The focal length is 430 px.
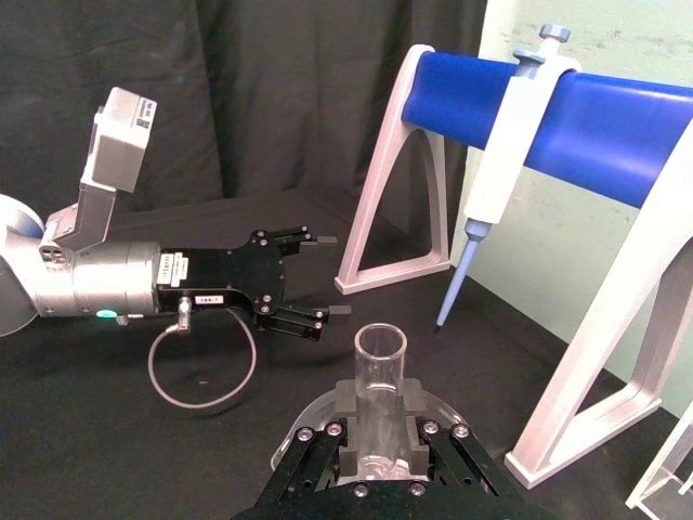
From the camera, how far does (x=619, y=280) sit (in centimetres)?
25.3

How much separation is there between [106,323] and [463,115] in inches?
16.41

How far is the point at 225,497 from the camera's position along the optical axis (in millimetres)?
298

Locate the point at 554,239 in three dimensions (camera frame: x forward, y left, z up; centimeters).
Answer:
(78.1, -38.5, 3.8)

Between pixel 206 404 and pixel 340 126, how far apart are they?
586 mm

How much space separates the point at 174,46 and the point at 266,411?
0.534 meters

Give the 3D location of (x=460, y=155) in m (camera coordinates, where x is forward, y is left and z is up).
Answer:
(0.871, -0.235, 0.216)

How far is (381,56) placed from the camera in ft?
2.444

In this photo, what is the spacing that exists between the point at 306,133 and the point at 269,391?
52.6 centimetres

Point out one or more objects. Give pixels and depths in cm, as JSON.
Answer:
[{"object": "test tube", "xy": [380, 368], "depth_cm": 14.0}]

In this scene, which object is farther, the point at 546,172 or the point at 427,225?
the point at 427,225

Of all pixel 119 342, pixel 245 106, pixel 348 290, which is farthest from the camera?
pixel 245 106

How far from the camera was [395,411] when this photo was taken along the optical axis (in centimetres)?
14.5

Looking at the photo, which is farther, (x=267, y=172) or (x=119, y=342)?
(x=267, y=172)

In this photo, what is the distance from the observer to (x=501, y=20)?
0.763 meters

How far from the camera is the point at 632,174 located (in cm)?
25.5

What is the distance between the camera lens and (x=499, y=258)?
35.78 inches

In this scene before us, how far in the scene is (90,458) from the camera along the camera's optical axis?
318 millimetres
